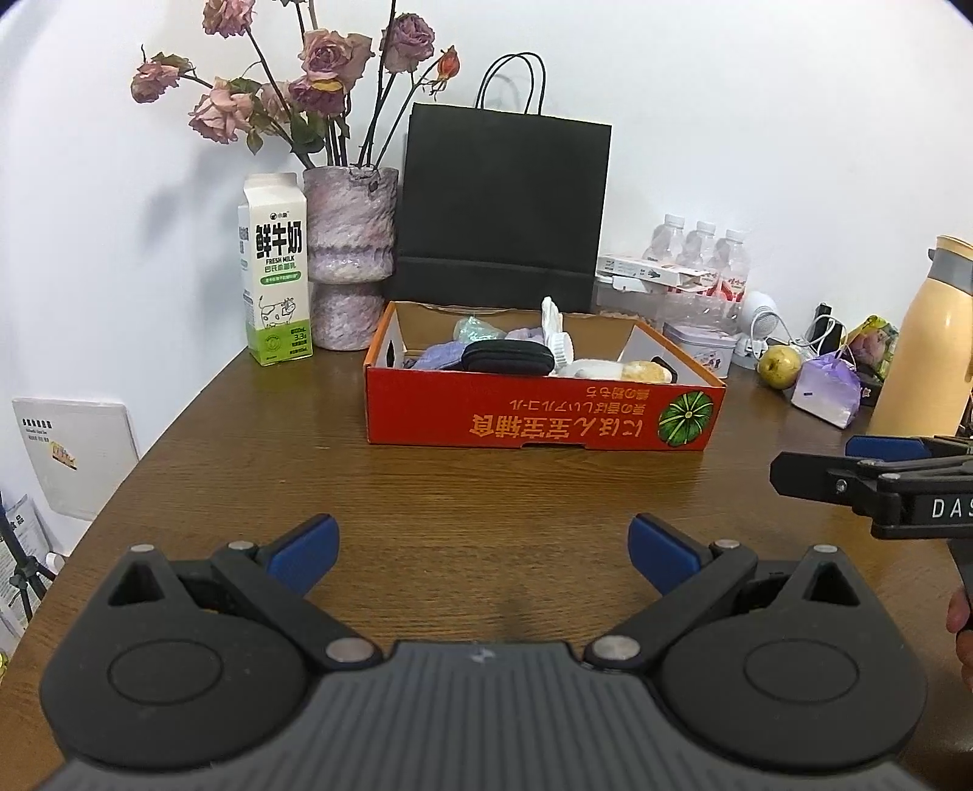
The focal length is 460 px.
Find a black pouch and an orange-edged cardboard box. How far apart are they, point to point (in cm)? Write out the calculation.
Black pouch: pixel (518, 358), depth ~ 34.7 cm
Orange-edged cardboard box: pixel (413, 407), depth ~ 36.3 cm
Offset in the image plane ~ 9.1 cm
Depth offset = 36.3 - 34.7 = 1.6 cm
Total distance = sqrt(offset in the image plane**2 + depth offset**2) = sqrt(9.1**2 + 1.6**2) = 9.2 cm
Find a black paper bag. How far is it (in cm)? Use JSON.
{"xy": [498, 221], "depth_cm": 52.7}
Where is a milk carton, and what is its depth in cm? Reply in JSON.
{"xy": [275, 210], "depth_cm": 44.6}
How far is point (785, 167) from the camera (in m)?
0.604
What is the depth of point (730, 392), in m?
0.571
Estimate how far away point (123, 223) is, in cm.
54.3
